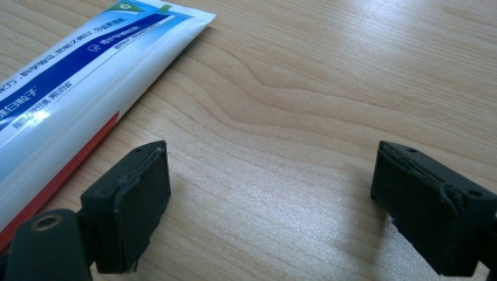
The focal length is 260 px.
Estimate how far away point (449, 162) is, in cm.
10.9
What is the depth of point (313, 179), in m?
0.106
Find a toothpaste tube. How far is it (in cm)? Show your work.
Position in the image: (75, 82)
Edge pixels: (31, 62), (107, 131)
Apparent span = √((107 - 31)² + (131 - 62)²) = 103 px
Actual span ≈ 3.9 cm
Depth = focal length × actual span / apparent span = 260 × 3.9 / 103 = 9.8 cm
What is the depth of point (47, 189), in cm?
9.3
